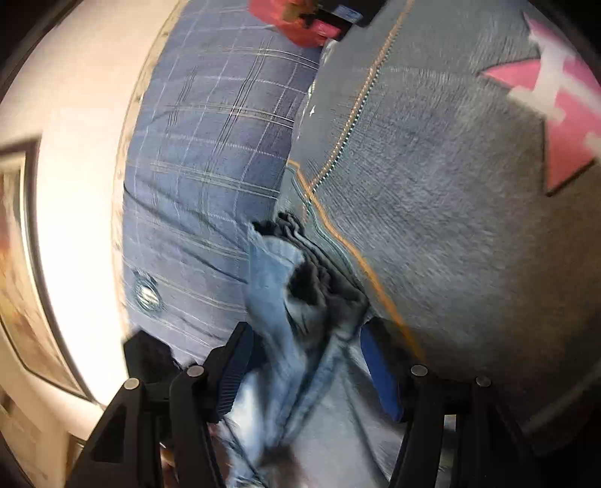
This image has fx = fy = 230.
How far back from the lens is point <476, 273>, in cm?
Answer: roughly 6.3 centimetres
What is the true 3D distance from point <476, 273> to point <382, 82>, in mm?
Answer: roughly 116 millimetres
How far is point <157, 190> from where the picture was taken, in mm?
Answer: roughly 461 millimetres
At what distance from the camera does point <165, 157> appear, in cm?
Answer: roughly 43.1 centimetres
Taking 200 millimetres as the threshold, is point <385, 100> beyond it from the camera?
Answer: no
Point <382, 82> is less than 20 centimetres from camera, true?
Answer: yes
